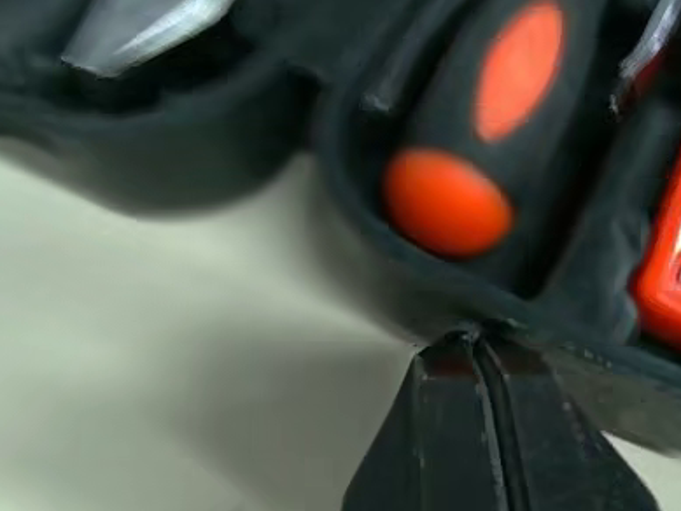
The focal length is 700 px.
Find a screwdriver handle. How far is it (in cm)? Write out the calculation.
Pixel: (478, 126)
Endpoints: (458, 37), (582, 95)
Size in the image = √((582 - 458)² + (95 - 37)²) = 137 px
Physical size ≈ 2.2 cm
Distance = focal length · physical size / size in the image = 700 · 2.2 / 137 = 11.2 cm
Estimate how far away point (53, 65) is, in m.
0.115
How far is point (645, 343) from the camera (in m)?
0.106
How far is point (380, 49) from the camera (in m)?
0.112
